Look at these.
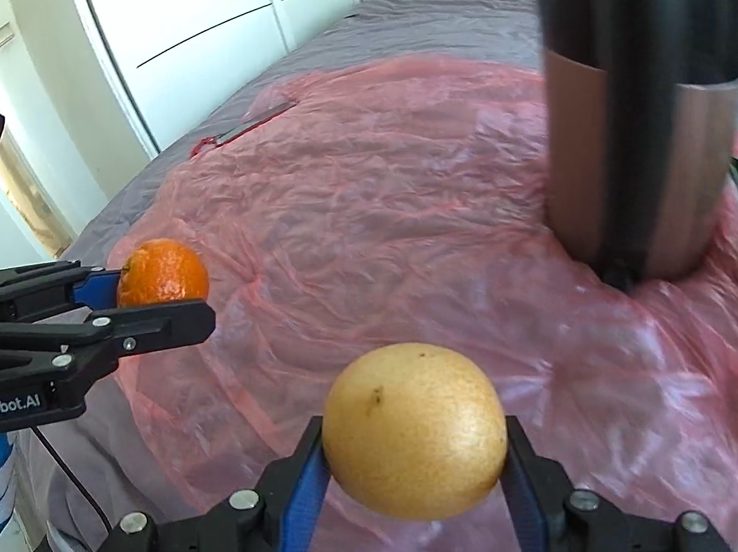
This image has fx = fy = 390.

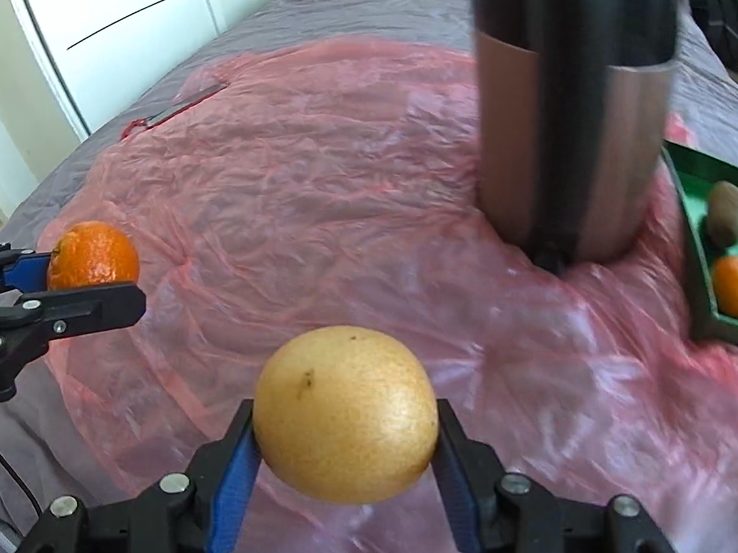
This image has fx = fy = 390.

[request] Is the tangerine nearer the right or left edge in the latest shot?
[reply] left
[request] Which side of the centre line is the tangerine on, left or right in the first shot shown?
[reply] left
